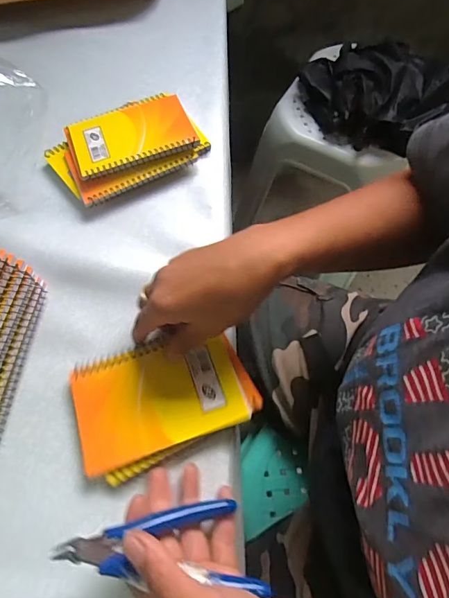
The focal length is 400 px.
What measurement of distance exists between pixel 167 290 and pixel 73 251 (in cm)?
15.1

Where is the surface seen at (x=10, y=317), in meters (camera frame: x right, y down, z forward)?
(-0.177, 0.015, 0.321)

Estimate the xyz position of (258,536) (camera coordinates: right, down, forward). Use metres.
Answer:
(0.034, 0.267, 0.520)

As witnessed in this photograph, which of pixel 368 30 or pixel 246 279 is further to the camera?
pixel 368 30

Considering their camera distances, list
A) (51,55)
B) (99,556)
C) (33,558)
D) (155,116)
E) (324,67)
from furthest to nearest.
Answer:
(324,67) > (51,55) > (155,116) > (33,558) > (99,556)

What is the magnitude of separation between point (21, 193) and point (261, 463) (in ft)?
1.442

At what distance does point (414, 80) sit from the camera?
2.375 feet

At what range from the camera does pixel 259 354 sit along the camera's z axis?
544mm

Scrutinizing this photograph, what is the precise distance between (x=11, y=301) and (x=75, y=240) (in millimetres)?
99

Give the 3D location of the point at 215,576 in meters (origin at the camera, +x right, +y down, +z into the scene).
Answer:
(-0.008, 0.152, 0.254)

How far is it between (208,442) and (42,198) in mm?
299

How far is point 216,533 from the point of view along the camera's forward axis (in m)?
0.310

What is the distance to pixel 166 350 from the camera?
35.1 centimetres

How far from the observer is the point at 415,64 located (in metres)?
0.729

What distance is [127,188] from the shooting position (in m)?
0.404

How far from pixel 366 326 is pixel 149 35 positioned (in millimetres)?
487

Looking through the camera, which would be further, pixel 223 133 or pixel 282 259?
pixel 223 133

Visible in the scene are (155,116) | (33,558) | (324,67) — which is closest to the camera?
(33,558)

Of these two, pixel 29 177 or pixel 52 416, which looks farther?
pixel 29 177

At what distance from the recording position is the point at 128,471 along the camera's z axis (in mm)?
321

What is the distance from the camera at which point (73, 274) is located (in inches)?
14.99

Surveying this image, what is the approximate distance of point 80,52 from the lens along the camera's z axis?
0.494m

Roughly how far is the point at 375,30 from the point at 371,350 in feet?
4.249
